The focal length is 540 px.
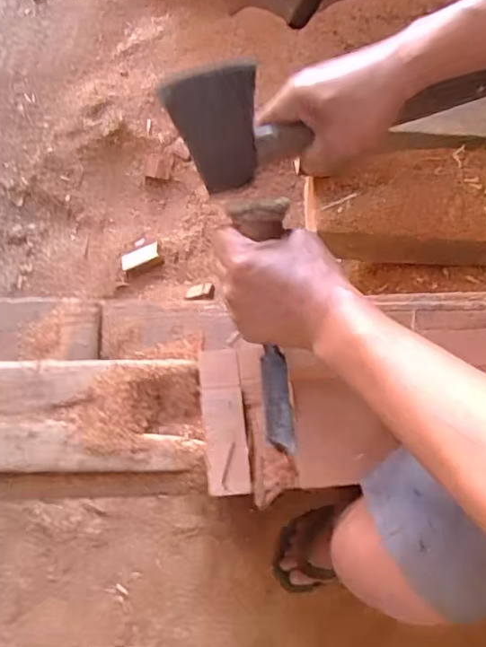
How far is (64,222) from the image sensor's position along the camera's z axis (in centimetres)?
124.4

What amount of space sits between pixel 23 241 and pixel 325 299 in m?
1.027

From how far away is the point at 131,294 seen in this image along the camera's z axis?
116.3 cm

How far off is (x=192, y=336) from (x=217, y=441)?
12.3 centimetres

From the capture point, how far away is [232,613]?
45.06 inches

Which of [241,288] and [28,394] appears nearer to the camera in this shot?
[241,288]

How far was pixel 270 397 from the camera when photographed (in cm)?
49.9

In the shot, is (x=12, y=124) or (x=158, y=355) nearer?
(x=158, y=355)

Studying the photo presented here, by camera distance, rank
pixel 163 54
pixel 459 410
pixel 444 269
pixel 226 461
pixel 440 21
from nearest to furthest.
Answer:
pixel 459 410 < pixel 440 21 < pixel 226 461 < pixel 444 269 < pixel 163 54

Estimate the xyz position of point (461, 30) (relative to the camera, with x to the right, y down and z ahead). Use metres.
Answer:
(0.152, -0.205, 0.372)

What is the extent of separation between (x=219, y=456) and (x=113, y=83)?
104.9 cm

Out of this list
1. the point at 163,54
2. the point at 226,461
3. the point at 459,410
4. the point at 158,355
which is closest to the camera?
the point at 459,410

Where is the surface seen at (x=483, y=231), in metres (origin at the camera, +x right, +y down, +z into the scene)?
(0.351, -0.135, 0.796)

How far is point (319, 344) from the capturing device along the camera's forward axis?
412 mm

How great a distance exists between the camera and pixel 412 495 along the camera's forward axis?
17.44 inches

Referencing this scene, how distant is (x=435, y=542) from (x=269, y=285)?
23.5cm

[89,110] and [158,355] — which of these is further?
[89,110]

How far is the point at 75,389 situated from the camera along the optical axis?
0.537 m

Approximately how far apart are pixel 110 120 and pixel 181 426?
917 mm

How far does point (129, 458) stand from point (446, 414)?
0.322m

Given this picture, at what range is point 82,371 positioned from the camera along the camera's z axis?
54.1 centimetres

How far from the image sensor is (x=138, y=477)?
21.10 inches

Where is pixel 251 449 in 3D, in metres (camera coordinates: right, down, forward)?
(0.008, 0.114, 0.500)
